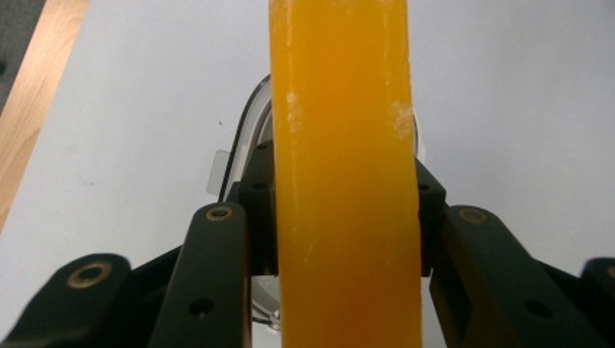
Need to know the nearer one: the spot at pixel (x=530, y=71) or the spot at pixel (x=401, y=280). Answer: spot at pixel (x=401, y=280)
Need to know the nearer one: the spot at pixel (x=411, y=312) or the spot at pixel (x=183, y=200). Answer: spot at pixel (x=411, y=312)
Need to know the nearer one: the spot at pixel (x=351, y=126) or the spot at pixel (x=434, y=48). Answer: spot at pixel (x=351, y=126)
